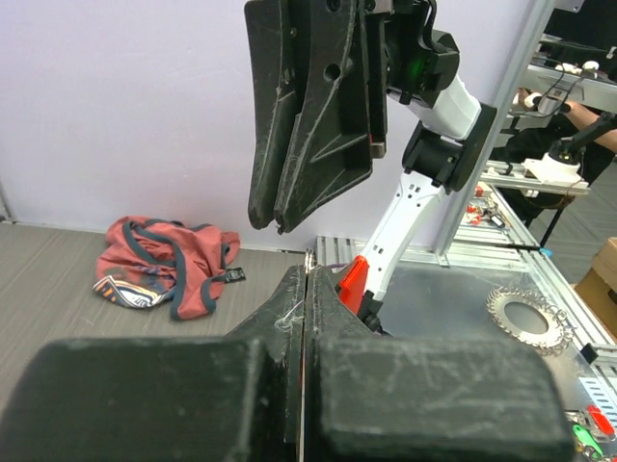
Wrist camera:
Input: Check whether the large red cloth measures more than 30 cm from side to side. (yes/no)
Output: No
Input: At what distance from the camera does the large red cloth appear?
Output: About 71.3 cm
